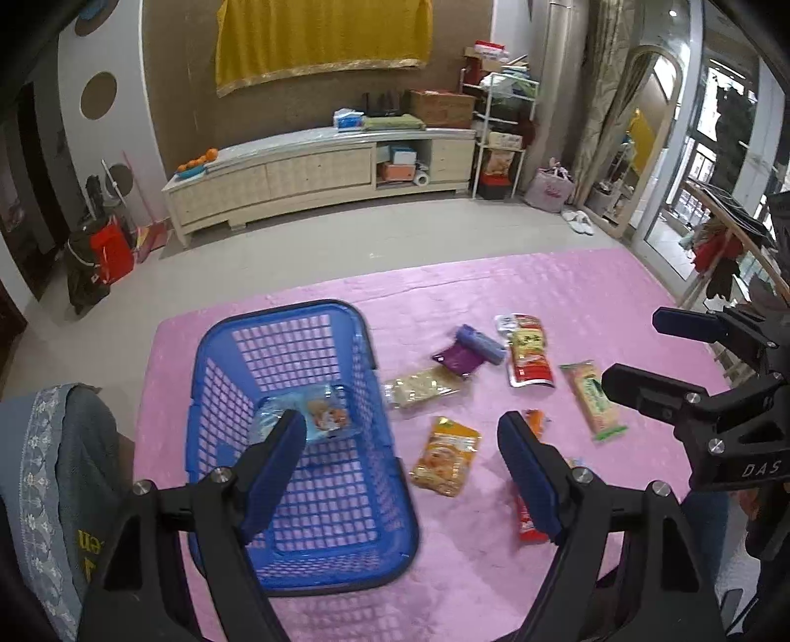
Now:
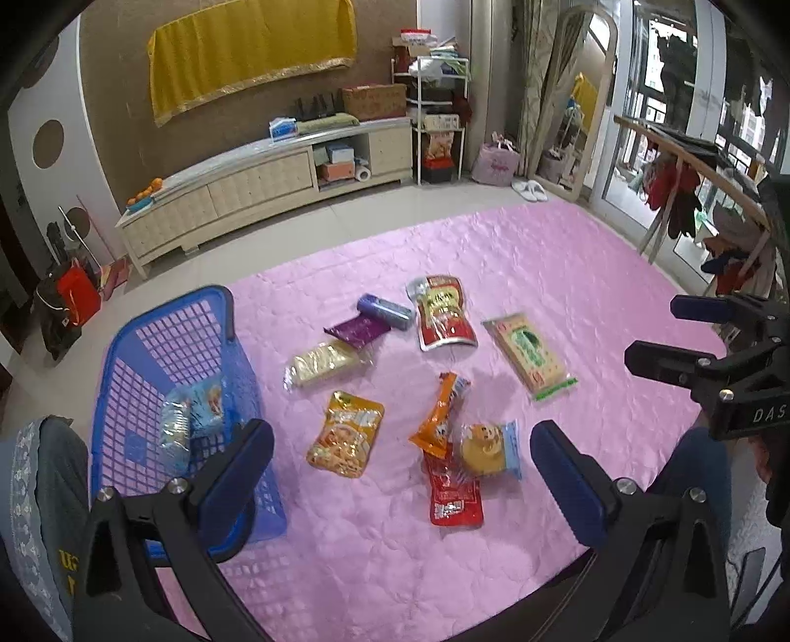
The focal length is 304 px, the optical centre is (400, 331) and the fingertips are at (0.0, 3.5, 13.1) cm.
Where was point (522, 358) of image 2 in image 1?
[590, 403]
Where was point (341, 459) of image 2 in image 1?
[443, 479]
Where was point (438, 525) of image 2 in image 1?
[519, 539]
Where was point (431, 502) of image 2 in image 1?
[515, 520]
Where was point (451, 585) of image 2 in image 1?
[519, 589]
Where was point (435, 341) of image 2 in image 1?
[525, 380]
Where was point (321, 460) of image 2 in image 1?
[424, 479]
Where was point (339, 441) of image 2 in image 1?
[442, 463]
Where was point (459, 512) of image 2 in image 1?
[533, 529]
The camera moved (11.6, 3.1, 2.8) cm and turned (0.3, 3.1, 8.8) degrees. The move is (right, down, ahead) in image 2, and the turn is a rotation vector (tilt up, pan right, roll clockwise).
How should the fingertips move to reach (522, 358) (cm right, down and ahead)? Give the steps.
Same point in image 1: (590, 403)
Lens distortion: too large to triangulate
Depth: about 35.1 cm
Right of the camera: about 15.0 cm
Down from the camera: about 3.2 cm
Offset = (right, down, depth) - fingertips = (15.0, 3.2, 35.1) - (0.0, 3.5, 13.1) = (15.0, -0.3, 22.0) cm
Would closing now pinch that exact spot? no
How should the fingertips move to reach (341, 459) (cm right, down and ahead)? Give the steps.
Same point in image 1: (443, 479)
Lens distortion: too large to triangulate
Depth: about 28.3 cm
Right of the camera: about -6.0 cm
Down from the camera: about 12.8 cm
Offset = (right, down, depth) - fingertips = (-6.0, 12.8, 28.3) - (0.0, 3.5, 13.1) = (-6.0, 9.3, 15.2) cm
Would closing now pinch that exact spot? no
